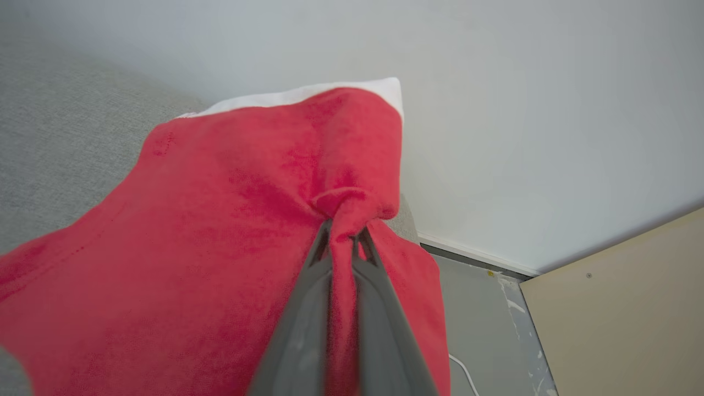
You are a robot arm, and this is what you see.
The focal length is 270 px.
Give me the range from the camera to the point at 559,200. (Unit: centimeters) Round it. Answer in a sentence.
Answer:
Looking through the camera, the point at 559,200 is about 56 cm away.
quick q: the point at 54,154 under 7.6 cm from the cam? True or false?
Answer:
False
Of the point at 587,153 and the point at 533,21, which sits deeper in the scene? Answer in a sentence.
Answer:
Comparing the point at 587,153 with the point at 533,21, the object at greater depth is the point at 587,153.
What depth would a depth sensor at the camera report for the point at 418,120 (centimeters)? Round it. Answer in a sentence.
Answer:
The point at 418,120 has a depth from the camera of 43 cm.
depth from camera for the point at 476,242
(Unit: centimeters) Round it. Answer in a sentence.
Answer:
From the lens, the point at 476,242 is about 69 cm away.
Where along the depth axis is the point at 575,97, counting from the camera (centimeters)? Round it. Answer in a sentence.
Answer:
The depth of the point at 575,97 is 39 cm.
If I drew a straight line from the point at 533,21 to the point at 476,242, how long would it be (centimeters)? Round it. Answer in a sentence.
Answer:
The point at 533,21 and the point at 476,242 are 49 cm apart.
